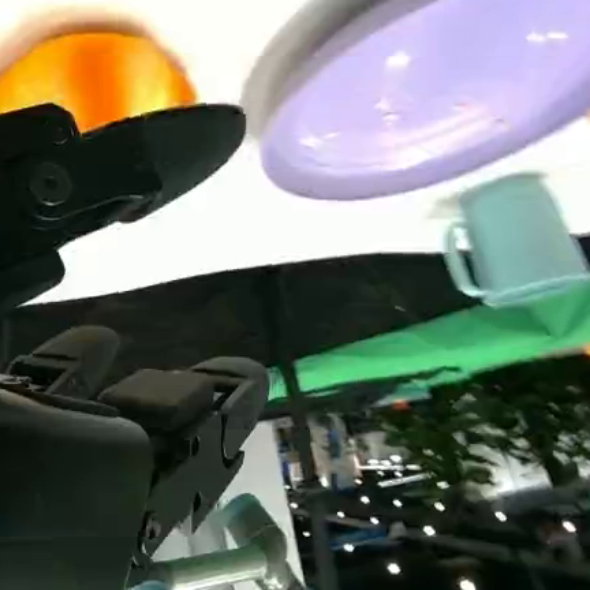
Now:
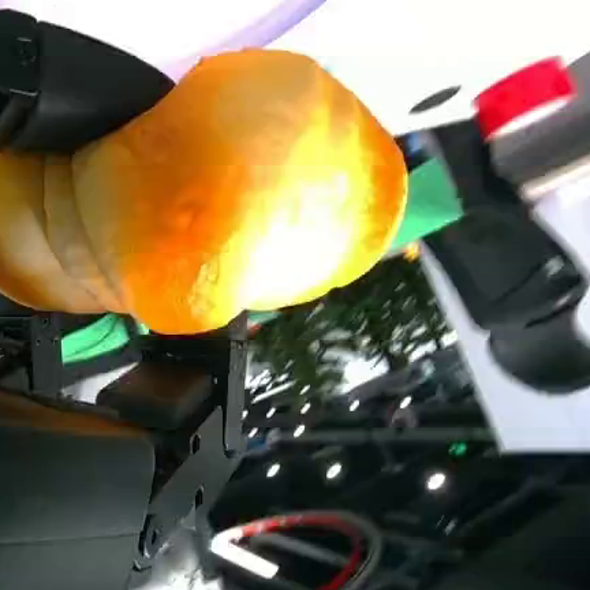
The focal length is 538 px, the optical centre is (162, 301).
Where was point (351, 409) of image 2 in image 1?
[497, 517]
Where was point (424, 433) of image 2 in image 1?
[589, 570]
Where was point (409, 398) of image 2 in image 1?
[573, 521]
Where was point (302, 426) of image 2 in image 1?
[431, 527]
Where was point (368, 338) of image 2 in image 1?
[524, 440]
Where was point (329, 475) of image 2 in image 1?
[461, 589]
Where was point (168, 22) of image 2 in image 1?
[405, 144]
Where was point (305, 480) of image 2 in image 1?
[429, 587]
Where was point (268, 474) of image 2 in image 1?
[388, 571]
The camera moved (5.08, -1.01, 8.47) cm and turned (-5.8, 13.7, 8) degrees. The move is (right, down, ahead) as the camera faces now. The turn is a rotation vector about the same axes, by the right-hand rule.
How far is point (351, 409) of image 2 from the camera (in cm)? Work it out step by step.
Same point in image 1: (497, 517)
Lens distortion: small
Corrected for the turn = (497, 517) rotated by (5.8, -13.7, -8) degrees = (351, 403)
Parallax in y = 403 - 409 = -6 px, too small to triangulate
Estimated depth ≈ 474.7 cm
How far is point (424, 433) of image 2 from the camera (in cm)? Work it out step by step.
Same point in image 1: (589, 570)
Lens distortion: small
Corrected for the turn = (589, 570) rotated by (5.8, -13.7, -8) degrees = (422, 431)
Parallax in x = 422 - 424 = -2 px, too small to triangulate
Estimated depth ≈ 443.8 cm
